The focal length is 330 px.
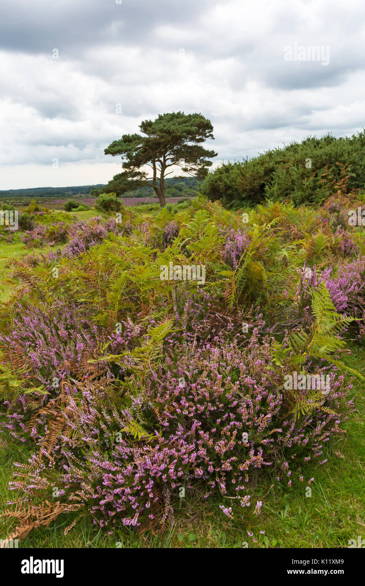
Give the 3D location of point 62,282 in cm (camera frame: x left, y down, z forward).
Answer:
(144, -13, 399)

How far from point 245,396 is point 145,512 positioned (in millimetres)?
992

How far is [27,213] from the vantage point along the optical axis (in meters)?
12.6

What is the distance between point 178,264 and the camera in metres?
3.70

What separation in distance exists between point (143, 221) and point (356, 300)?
19.1ft

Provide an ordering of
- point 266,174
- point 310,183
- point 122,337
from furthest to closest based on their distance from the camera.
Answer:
point 266,174, point 310,183, point 122,337

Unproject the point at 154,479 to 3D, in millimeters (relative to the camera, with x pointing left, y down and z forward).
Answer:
(185, 1236, 2207)

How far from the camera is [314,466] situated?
2422 millimetres

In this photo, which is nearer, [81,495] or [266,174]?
[81,495]

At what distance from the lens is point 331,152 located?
11453mm

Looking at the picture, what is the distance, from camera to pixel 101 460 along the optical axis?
2238mm

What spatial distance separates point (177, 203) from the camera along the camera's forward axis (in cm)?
1864

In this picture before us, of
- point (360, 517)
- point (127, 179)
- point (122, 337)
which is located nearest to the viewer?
point (360, 517)

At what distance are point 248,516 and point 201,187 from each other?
55.7ft

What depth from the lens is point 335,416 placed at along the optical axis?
2.62 metres

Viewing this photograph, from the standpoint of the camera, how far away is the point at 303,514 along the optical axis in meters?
2.13

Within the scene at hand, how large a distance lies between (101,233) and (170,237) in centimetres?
221

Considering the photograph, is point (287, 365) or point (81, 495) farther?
point (287, 365)

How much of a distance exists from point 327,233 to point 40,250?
683 cm

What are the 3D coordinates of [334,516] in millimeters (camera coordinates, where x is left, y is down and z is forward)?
(-952, 1399, 2092)

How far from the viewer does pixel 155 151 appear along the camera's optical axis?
1121 inches

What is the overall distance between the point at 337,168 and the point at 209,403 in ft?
37.4

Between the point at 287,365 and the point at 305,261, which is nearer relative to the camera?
the point at 287,365
